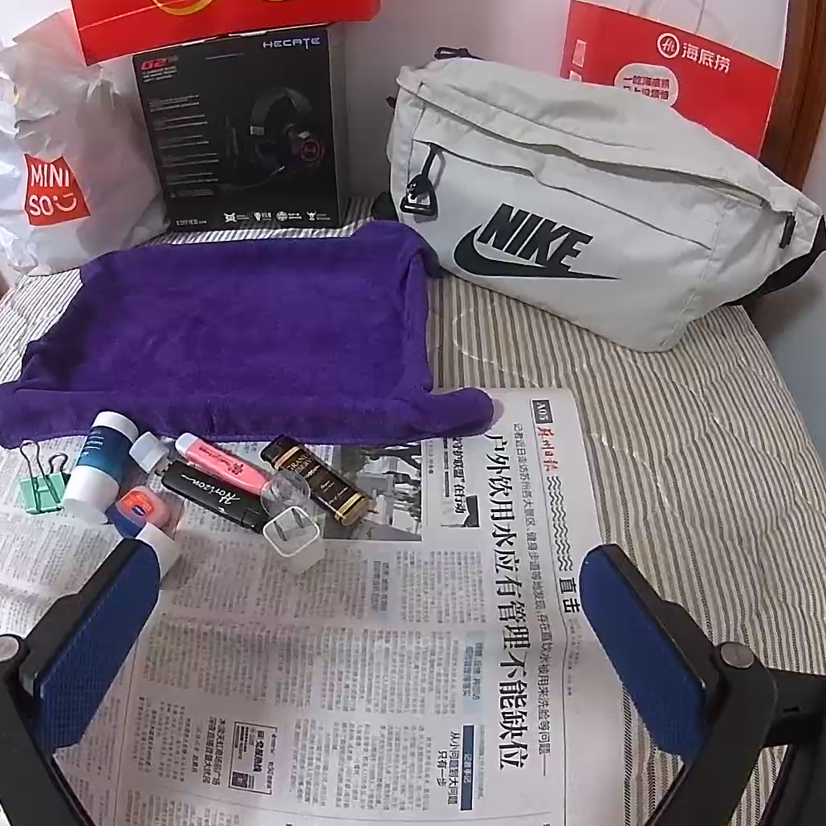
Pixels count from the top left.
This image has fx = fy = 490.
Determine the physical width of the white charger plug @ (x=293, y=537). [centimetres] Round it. 3cm
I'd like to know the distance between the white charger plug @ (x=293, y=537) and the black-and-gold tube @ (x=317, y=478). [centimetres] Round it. 5cm
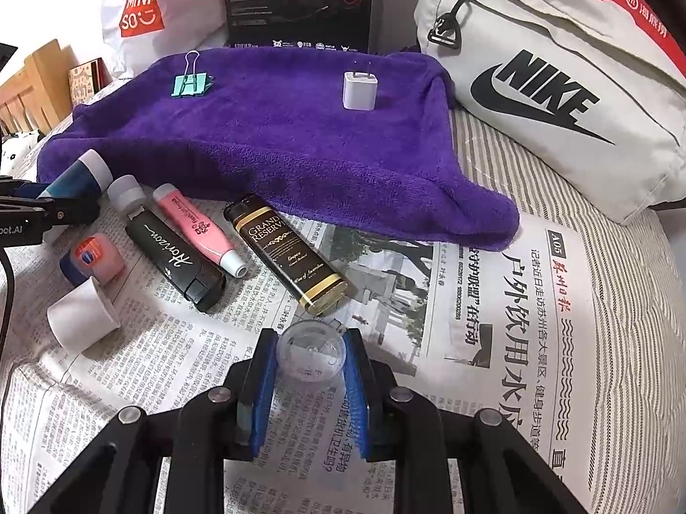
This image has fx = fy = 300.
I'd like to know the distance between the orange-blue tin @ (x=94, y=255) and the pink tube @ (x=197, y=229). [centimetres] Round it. 6cm
